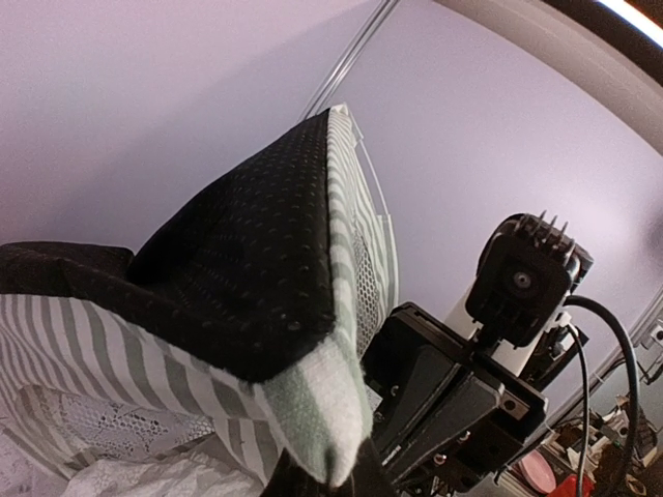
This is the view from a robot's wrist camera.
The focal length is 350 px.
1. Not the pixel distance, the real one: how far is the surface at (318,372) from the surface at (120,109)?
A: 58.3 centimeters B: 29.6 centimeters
A
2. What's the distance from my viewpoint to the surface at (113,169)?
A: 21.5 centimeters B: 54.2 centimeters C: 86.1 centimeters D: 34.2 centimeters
B
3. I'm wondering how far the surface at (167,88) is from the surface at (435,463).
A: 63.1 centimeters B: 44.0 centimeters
A
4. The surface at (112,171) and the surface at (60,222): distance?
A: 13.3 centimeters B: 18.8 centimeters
A
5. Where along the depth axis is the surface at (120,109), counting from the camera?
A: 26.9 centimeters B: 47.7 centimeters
B
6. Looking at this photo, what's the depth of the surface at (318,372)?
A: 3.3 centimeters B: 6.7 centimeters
B
